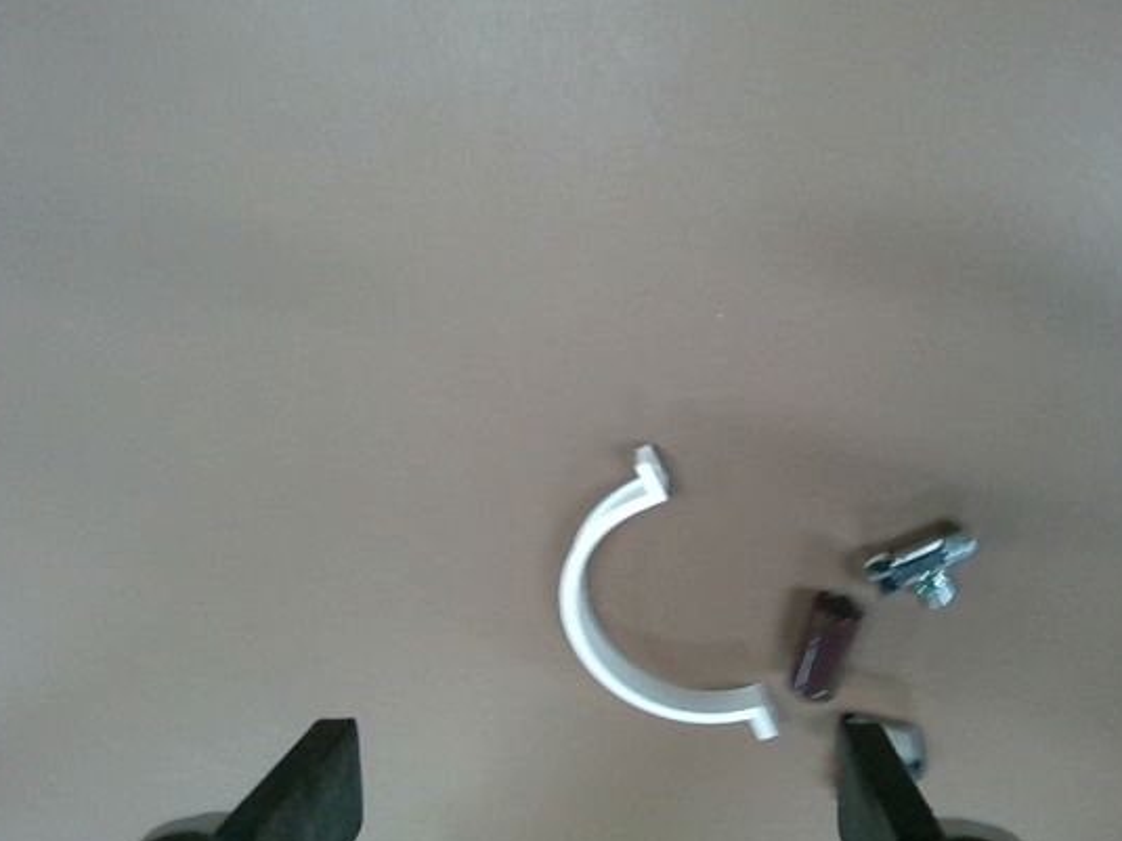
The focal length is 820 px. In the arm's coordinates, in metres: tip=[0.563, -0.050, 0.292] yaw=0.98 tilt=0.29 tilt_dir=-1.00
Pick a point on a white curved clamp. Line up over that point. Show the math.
White curved clamp: at (670, 701)
Going straight down, the gripper lands at: (694, 387)
Error right in the picture ~ -0.015 m
Error up in the picture ~ -0.199 m
Picture right, in the arm's axes = (cos(yaw), sin(yaw)) = (cos(0.98), sin(0.98)) = (0.557, 0.830)
Picture up, in the arm's axes = (-sin(yaw), cos(yaw)) = (-0.830, 0.557)
Move = error right * picture right + error up * picture up = -0.015 * (0.557, 0.830) + (-0.199) * (-0.830, 0.557) = (0.157, -0.123) m
Target = tip + move = (0.563, -0.050) + (0.157, -0.123) = (0.720, -0.173) m
Length of the move = sqrt(0.157**2 + (-0.123)**2) = 0.199 m
Lined up before the move (within 0.02 m)? 0.199 >= 0.02, so no
